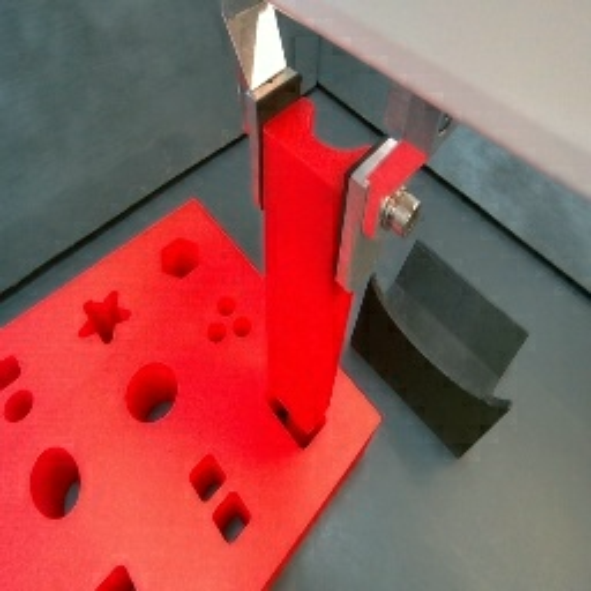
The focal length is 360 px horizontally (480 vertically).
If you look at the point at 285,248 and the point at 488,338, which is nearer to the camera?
the point at 285,248

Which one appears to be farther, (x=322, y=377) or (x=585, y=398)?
(x=585, y=398)

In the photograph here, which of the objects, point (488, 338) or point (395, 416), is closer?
point (395, 416)

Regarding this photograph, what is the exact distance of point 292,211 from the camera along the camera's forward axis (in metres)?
0.14

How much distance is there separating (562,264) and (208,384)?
1.311ft

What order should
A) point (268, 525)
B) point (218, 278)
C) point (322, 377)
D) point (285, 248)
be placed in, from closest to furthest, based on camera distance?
point (285, 248) → point (322, 377) → point (268, 525) → point (218, 278)

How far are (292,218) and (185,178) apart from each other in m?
0.32

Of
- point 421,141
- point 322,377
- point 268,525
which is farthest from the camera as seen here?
point 268,525

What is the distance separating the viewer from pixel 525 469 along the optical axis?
299mm

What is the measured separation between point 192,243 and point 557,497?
342 mm

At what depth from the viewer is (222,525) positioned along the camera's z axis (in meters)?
0.24

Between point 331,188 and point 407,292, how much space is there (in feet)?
0.88

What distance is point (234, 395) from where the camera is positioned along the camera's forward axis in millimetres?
255

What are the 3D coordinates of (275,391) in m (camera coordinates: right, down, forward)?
(-0.008, 0.045, 0.235)

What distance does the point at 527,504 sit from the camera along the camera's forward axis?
0.29 m

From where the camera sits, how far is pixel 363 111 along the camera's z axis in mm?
506

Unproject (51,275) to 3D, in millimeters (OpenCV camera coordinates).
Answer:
(-229, -16, 347)

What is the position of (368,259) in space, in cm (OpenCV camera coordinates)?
(3.0, -1.1, 13.5)

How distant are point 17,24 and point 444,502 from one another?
1.570ft

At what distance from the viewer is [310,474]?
0.769 feet

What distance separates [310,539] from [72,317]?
21.7 centimetres

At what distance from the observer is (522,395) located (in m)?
0.33

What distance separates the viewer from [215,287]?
29.7cm
